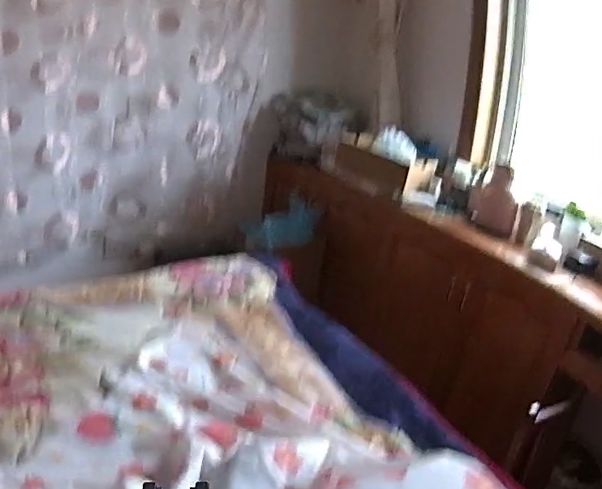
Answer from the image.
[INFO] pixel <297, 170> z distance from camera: 2.13 m
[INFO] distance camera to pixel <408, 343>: 1.67 m
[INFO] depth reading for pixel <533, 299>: 1.30 m
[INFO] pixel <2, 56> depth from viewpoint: 1.49 m
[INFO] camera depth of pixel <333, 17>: 2.23 m
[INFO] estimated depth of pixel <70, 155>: 1.77 m
